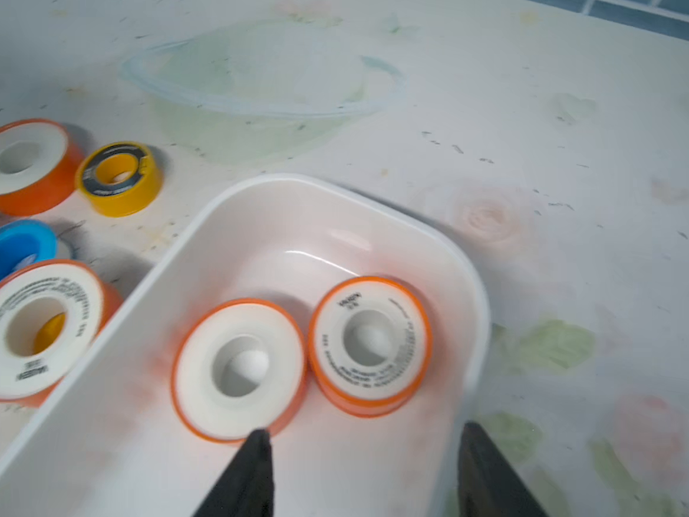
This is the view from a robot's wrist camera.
If you stuck a marker halfway between the yellow spool located at x=120, y=175 and the white-faced orange spool located at x=371, y=332, which side of the marker would the yellow spool located at x=120, y=175 be on, right or left?
[A] left
[B] right
[A]
Which vertical edge of the picture, right or left, is nearest to the yellow spool located at x=120, y=175?
[A] right
[B] left
[B]
